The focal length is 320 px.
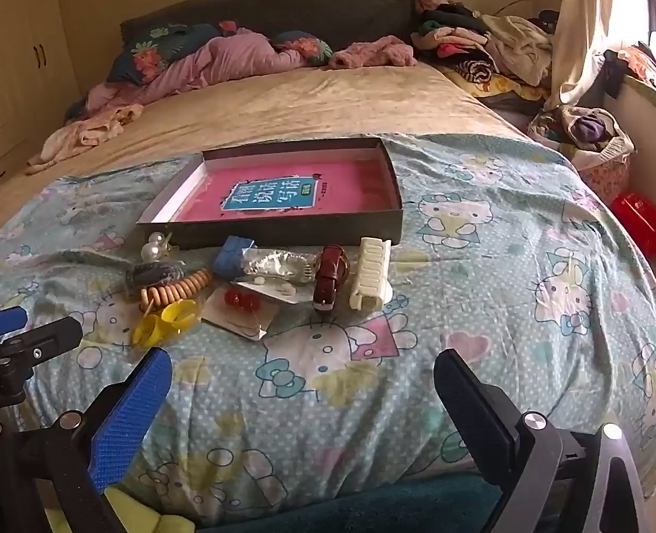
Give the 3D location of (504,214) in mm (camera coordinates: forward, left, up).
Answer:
(357, -222, 64)

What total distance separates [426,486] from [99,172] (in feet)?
2.792

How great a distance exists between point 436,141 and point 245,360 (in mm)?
508

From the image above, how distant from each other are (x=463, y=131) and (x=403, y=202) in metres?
0.366

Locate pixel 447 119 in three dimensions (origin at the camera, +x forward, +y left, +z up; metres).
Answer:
(0.677, -0.292, 0.348)

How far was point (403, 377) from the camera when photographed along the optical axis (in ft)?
0.723

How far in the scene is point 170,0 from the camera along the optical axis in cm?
157.1

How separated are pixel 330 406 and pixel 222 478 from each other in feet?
0.320

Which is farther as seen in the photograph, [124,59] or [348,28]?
[348,28]

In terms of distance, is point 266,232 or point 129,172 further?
point 129,172

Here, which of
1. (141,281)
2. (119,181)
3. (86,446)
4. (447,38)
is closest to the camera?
(86,446)

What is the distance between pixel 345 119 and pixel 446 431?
0.677 meters

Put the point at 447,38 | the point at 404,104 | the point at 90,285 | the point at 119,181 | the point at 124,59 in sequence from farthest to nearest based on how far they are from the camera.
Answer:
the point at 447,38
the point at 124,59
the point at 404,104
the point at 119,181
the point at 90,285

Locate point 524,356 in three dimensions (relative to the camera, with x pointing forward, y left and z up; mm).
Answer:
(218, -158, -72)

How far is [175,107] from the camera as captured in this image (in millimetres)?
1052

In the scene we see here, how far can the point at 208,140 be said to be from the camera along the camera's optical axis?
65.2 centimetres

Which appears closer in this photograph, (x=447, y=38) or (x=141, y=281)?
(x=141, y=281)

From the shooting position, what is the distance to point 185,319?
25.5 centimetres

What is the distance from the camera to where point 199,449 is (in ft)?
0.649

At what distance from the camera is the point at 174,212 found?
1.366 ft

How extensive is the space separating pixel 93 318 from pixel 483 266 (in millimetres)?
404

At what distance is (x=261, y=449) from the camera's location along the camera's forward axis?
0.196 m

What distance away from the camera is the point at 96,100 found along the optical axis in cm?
108.8
